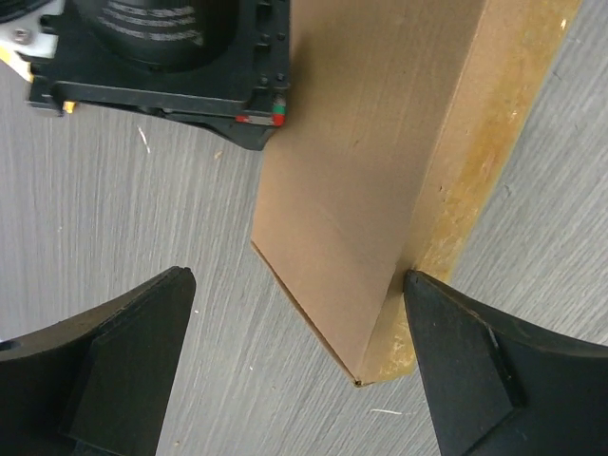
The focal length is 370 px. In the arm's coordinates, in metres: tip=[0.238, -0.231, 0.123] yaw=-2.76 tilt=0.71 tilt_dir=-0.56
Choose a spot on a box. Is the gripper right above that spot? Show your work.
Box: at (412, 95)
Going straight down, the gripper lands at: (330, 246)
Gap right in the image ≈ 0.035 m
Gap up in the image ≈ 0.069 m
Image right, in the arm's axes = (cos(yaw), sin(yaw)) = (cos(-2.76), sin(-2.76)) = (-0.928, -0.372)
Image up, in the arm's axes = (-sin(yaw), cos(yaw)) = (0.372, -0.928)
Move = gap right * image right + gap up * image up = 0.035 * (-0.928, -0.372) + 0.069 * (0.372, -0.928) = (-0.007, -0.077) m
Goal = tip + move = (0.238, -0.231) + (-0.007, -0.077) = (0.231, -0.308) m
Length of the move = sqrt((-0.007)^2 + (-0.077)^2) = 0.077 m
Lined up (within 0.02 m)? 0.077 >= 0.02, so no
